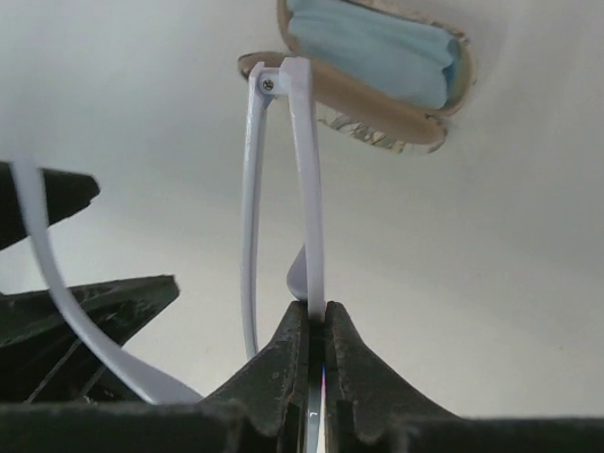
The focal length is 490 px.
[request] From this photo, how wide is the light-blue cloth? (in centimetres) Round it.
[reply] 5 centimetres.
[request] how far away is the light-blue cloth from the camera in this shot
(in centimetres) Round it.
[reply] 32 centimetres.
